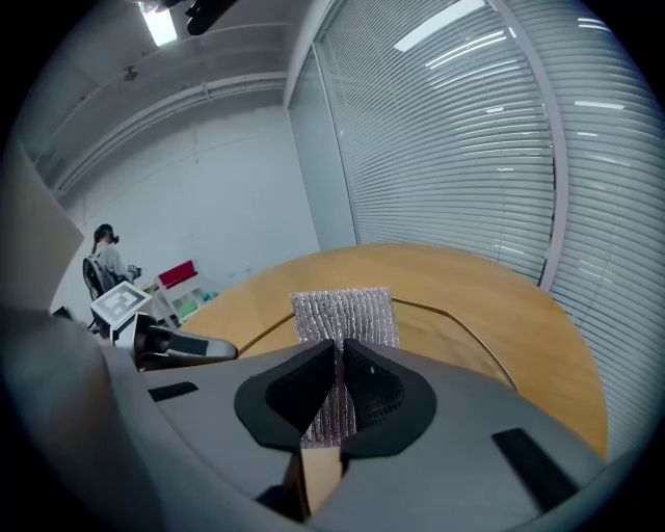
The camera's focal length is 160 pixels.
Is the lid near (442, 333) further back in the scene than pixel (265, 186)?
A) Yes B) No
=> B
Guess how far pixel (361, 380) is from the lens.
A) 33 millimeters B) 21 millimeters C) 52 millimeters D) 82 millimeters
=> D
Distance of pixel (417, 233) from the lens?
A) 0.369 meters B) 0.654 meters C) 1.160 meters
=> B
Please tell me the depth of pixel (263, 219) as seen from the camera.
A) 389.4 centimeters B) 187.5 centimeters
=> B
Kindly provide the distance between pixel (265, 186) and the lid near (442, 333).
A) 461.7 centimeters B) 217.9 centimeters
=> B
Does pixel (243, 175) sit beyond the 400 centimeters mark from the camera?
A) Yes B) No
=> B
